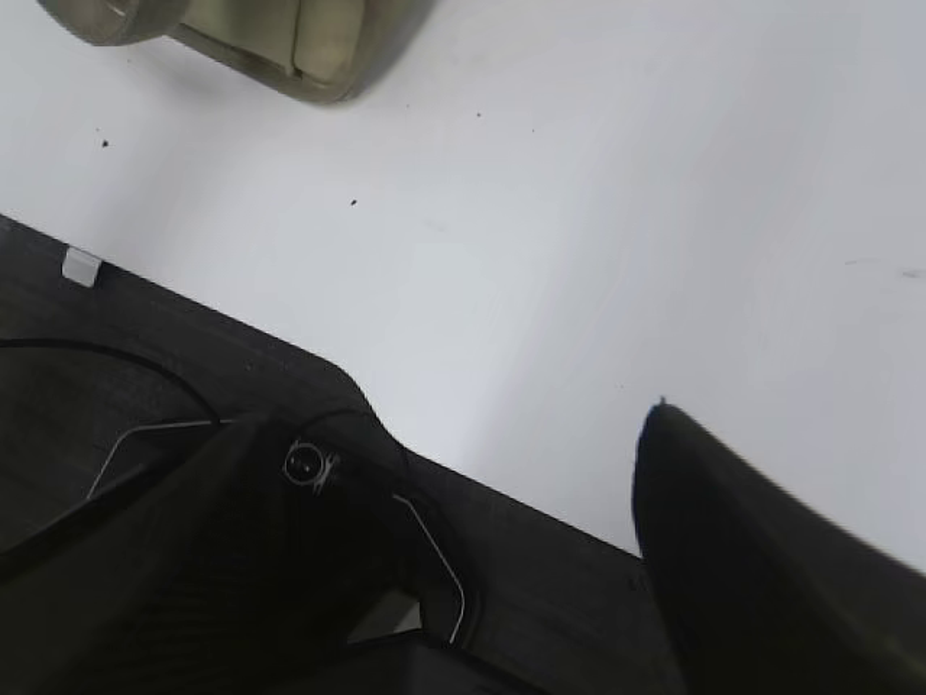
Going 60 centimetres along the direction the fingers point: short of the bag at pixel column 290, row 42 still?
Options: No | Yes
No
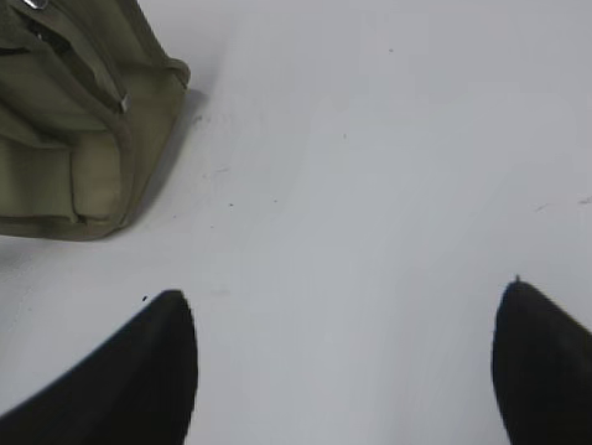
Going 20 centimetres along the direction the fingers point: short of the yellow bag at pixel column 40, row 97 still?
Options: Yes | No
Yes
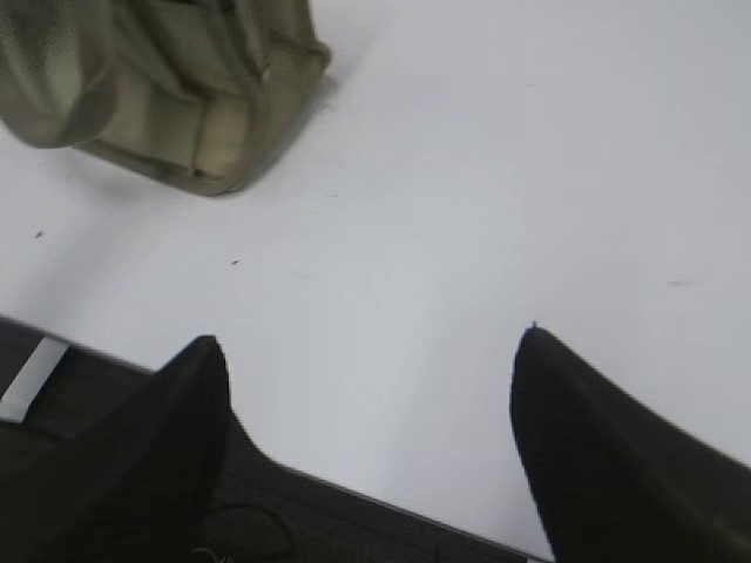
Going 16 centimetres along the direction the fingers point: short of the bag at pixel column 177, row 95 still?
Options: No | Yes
Yes
